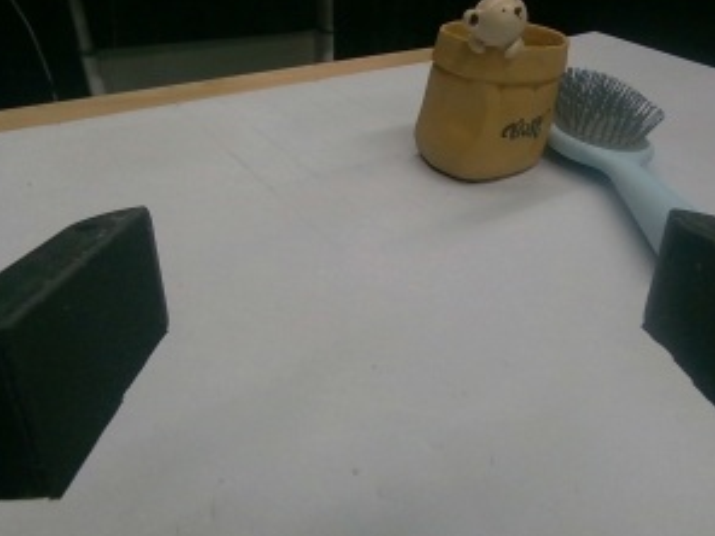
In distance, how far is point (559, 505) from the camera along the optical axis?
0.501ft

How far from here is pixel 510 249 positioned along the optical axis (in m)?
0.26

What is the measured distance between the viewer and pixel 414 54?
1.867 feet

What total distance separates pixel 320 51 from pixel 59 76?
0.80 m

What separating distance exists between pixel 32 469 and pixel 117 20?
67.78 inches

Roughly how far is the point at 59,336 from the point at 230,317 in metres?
0.15

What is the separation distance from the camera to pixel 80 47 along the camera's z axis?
4.721 ft

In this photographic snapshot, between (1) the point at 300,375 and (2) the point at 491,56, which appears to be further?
(2) the point at 491,56

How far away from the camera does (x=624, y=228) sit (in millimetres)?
278

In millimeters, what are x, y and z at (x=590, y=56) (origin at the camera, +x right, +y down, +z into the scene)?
(251, -228, 550)

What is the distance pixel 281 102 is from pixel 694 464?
35.4 cm

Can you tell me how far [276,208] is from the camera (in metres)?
0.28

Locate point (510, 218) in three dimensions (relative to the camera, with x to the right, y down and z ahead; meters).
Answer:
(0.084, -0.027, 0.282)

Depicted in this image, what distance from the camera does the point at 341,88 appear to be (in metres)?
0.44

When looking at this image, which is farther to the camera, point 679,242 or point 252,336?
point 252,336

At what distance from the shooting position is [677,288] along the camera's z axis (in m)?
0.08

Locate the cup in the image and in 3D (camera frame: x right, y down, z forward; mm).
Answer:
(489, 100), at (72, -91, 282)

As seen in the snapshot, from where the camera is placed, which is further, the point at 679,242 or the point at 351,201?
the point at 351,201
